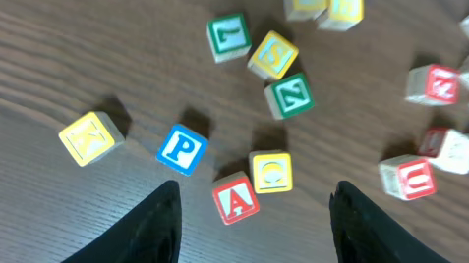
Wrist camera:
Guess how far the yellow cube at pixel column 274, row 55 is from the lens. It's about 10.4 inches away.
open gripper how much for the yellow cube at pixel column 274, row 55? 1.2 inches
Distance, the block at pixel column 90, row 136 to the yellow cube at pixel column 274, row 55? Somewhere around 6.1 inches.
